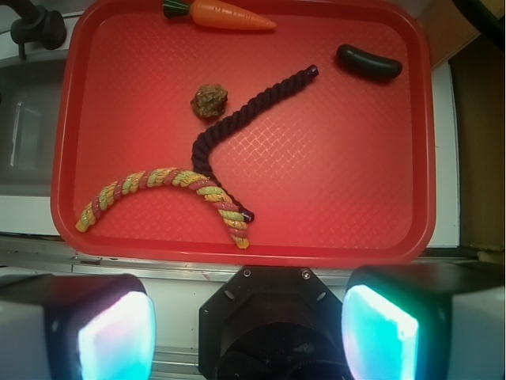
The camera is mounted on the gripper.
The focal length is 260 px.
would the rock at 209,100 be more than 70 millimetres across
Nope.
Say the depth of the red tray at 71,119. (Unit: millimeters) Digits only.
290
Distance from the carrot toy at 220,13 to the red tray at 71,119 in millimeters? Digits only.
207
